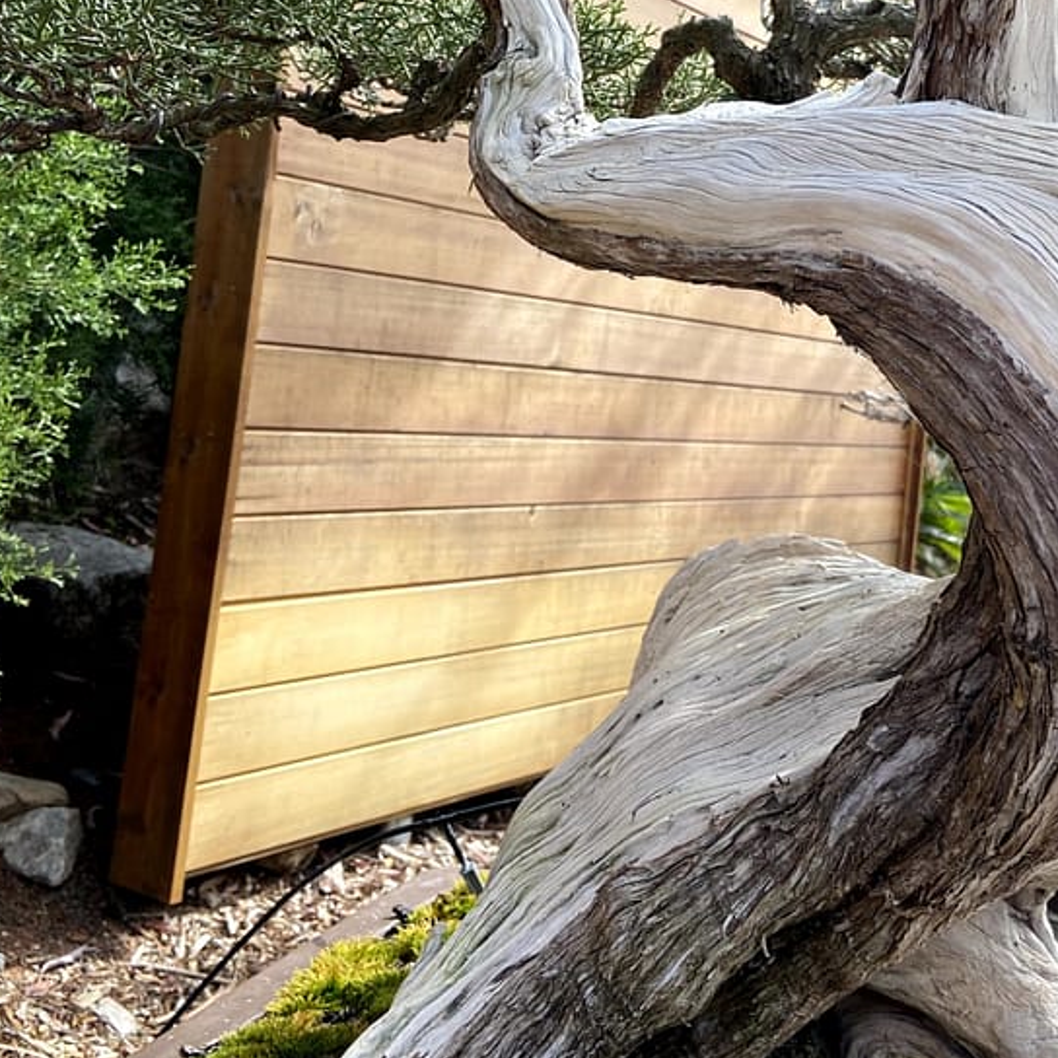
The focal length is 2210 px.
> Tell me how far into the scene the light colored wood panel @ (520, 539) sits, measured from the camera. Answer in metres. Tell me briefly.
Looking through the camera, the light colored wood panel @ (520, 539) is about 4.53 m away.
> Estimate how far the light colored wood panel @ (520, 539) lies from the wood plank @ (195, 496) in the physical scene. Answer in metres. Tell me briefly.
Between the wood plank @ (195, 496) and the light colored wood panel @ (520, 539), the distance is 0.92 m.
